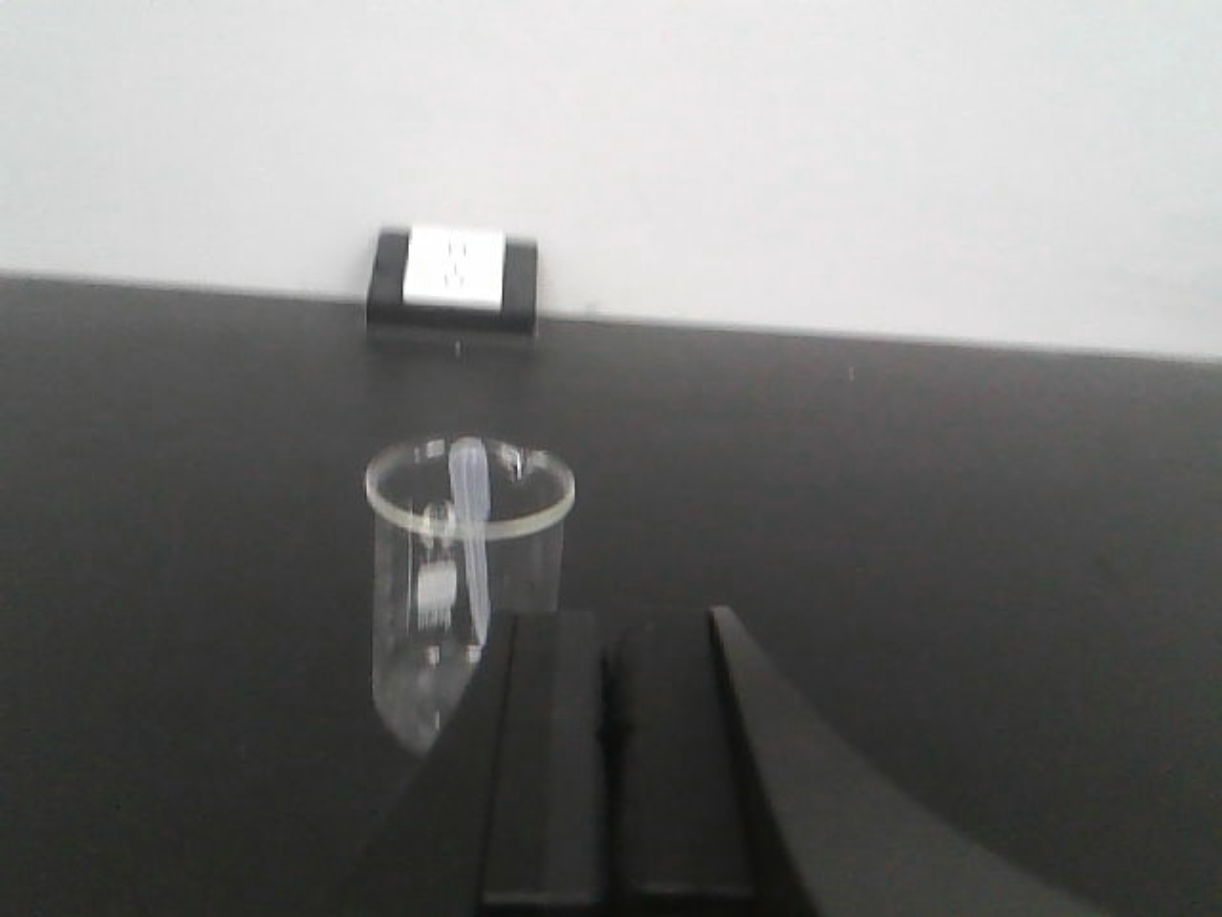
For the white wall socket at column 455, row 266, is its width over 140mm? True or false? False.
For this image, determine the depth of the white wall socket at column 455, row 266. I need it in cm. 84.9cm.
